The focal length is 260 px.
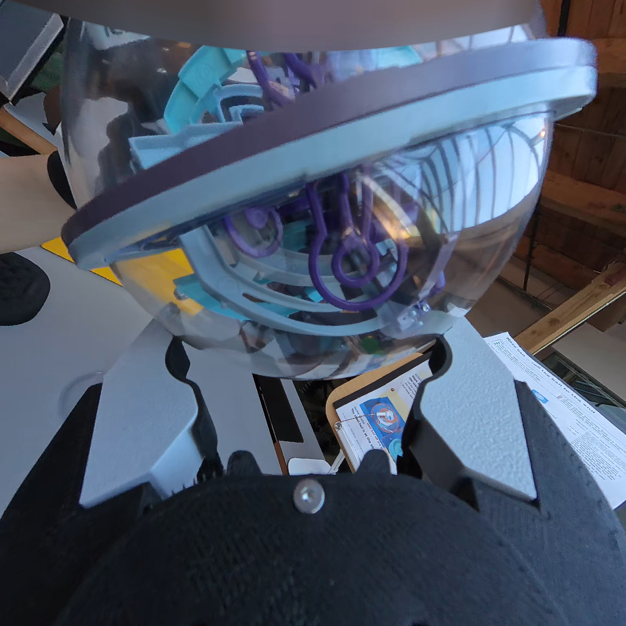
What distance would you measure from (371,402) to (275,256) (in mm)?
483

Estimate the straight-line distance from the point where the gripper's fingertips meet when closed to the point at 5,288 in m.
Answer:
0.40

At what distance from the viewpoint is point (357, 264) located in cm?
6.8

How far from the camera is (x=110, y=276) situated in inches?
18.45

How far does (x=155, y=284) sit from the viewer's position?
2.94 inches

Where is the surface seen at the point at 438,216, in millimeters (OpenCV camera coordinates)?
(30, -23, 64)

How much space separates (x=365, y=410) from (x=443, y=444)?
0.46 m

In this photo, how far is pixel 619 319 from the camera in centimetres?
290.5

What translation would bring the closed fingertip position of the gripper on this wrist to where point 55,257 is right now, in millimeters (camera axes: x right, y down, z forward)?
(-410, -75, 267)

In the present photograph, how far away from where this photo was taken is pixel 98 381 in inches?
13.30

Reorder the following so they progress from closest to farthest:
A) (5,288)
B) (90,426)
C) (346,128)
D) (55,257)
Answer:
1. (346,128)
2. (90,426)
3. (5,288)
4. (55,257)

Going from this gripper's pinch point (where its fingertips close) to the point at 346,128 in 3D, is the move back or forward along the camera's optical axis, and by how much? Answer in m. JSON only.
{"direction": "back", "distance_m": 0.109}

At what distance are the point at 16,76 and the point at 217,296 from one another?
2.497ft

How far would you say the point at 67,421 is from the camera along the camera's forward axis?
68 millimetres

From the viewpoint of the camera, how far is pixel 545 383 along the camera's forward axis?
1.611 feet

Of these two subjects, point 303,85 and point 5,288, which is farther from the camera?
point 5,288

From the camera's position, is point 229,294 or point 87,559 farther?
point 229,294

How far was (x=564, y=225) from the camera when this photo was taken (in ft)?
10.54

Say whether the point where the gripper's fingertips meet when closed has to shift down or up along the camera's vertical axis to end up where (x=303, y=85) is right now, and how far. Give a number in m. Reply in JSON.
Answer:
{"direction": "up", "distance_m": 0.033}

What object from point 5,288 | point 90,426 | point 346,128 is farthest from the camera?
point 5,288

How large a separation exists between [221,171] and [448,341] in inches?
3.51

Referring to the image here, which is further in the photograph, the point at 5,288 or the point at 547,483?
the point at 5,288

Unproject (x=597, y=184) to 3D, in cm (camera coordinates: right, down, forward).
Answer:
(277.4, -125.6, 256.4)

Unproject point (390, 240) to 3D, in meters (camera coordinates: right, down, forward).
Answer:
(0.019, -0.018, 0.065)

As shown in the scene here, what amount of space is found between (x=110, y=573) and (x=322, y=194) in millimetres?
77

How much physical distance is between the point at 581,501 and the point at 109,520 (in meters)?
0.09

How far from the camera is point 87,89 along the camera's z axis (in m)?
0.07
